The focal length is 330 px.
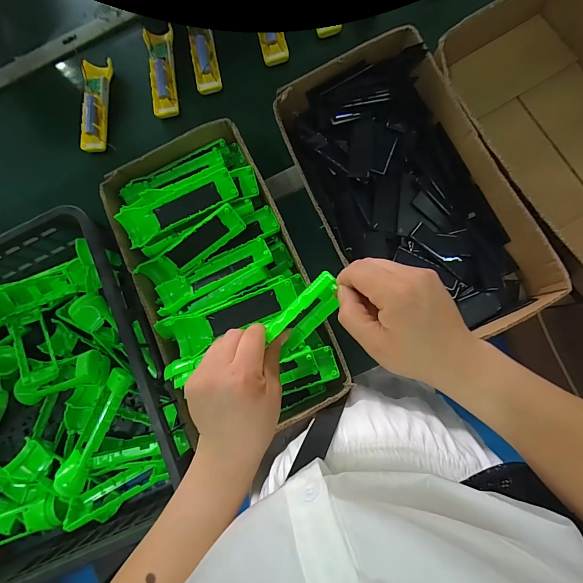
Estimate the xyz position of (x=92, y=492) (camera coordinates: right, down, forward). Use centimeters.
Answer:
(-28.6, 28.7, 47.9)

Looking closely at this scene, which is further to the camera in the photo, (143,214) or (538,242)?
(143,214)

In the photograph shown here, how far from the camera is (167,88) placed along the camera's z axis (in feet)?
1.93

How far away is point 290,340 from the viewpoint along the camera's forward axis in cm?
31.4

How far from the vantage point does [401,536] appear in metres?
0.19

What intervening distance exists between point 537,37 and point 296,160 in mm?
425

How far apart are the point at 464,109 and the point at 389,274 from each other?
0.36 meters

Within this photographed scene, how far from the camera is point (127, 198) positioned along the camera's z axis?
526 millimetres

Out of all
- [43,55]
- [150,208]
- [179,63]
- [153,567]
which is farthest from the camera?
[43,55]

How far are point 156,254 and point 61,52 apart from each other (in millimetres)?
536

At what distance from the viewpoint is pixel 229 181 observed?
18.32 inches

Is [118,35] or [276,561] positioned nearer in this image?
[276,561]

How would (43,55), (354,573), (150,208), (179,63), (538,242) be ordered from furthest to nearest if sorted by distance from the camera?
(43,55) > (179,63) > (150,208) > (538,242) > (354,573)

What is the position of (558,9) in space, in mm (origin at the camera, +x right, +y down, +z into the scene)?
(402, -425, 504)

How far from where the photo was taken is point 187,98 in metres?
0.60

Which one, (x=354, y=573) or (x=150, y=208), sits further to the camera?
(x=150, y=208)

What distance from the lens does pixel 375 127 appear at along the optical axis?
483 mm

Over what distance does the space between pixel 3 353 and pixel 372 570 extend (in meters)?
0.63

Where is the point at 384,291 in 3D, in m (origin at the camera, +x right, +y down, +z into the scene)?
(0.064, 0.000, 0.229)

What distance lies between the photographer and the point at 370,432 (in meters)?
0.34

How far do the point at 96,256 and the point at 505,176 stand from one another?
21.04 inches

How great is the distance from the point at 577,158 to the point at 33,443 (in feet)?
2.97

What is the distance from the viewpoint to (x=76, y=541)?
16.64 inches
